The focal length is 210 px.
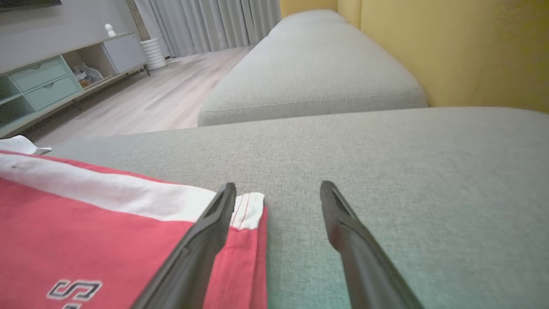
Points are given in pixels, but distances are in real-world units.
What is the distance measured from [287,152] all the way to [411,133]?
0.495 feet

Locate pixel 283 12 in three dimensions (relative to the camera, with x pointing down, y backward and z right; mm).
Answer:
(-1750, -2292, 97)

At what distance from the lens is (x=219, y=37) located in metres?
3.162

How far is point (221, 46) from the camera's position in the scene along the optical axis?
323.1 cm

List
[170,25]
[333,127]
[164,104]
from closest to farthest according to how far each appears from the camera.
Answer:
[333,127] < [164,104] < [170,25]

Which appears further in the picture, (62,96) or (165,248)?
(62,96)

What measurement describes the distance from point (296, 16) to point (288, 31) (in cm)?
109.6

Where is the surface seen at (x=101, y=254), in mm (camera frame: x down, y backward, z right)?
(60, -149, -126)

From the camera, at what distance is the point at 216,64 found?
250.4 cm

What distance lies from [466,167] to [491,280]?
0.363ft

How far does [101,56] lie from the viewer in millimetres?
2087

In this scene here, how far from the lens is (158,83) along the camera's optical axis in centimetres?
224.0

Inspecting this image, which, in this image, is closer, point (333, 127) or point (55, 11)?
point (333, 127)

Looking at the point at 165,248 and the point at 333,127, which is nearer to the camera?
the point at 165,248

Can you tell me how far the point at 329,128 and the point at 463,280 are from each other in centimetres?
21.0

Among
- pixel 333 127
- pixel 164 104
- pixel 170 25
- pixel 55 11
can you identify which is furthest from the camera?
pixel 170 25

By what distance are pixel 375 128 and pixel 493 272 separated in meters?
0.188

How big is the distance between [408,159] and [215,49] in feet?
12.306

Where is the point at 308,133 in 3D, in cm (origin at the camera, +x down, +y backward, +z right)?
(-5.0, -28.1, 4.4)

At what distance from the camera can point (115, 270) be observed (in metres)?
0.139

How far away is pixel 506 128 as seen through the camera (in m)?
0.241

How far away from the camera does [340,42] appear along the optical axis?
736mm

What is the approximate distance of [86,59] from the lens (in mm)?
2129
